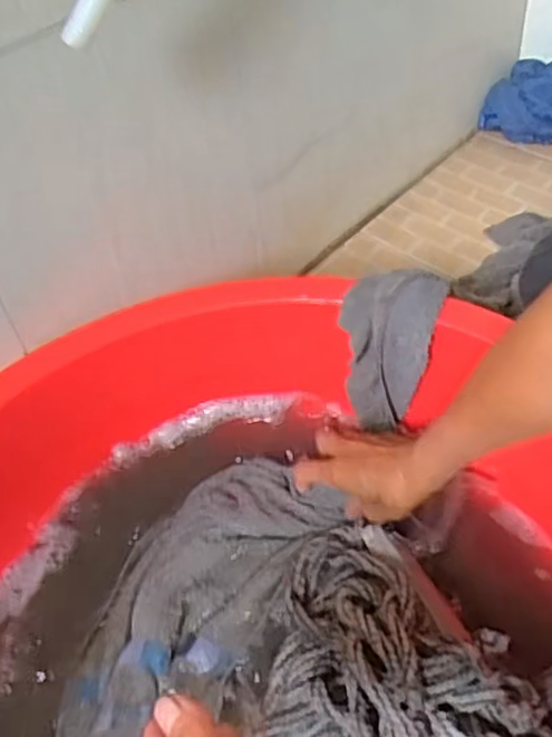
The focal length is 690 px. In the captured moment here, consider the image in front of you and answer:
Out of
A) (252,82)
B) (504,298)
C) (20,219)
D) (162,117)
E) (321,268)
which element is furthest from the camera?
(321,268)

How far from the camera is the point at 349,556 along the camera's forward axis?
0.606 meters

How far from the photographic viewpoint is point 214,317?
2.172 ft

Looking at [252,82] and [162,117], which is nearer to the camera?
[162,117]

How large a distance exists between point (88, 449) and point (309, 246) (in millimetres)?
422

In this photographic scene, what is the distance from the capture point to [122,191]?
2.099 feet

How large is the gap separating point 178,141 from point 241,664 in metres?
0.464

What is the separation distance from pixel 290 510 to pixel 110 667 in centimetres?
19.0

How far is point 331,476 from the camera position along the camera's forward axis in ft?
2.110

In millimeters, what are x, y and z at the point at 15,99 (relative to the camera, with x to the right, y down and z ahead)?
(-198, -203, 497)

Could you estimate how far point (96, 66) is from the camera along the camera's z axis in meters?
0.531

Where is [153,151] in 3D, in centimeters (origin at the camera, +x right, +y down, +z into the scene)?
(-11.9, -21.0, 64.4)

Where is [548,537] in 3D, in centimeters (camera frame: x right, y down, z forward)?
(23.3, 13.9, 63.0)

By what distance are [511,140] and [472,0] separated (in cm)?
23.7

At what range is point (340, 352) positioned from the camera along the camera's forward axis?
0.687 meters

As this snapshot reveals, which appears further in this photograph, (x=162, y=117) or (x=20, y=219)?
(x=162, y=117)

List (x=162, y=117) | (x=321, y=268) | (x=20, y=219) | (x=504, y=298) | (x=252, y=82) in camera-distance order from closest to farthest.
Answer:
(x=20, y=219) → (x=162, y=117) → (x=252, y=82) → (x=504, y=298) → (x=321, y=268)

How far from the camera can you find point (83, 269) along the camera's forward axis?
0.647 metres

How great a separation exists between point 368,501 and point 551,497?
16.0 centimetres

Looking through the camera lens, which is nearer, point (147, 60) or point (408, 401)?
point (147, 60)

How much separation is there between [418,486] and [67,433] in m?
0.333

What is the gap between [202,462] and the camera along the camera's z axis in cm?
71.6

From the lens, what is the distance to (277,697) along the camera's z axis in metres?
0.570
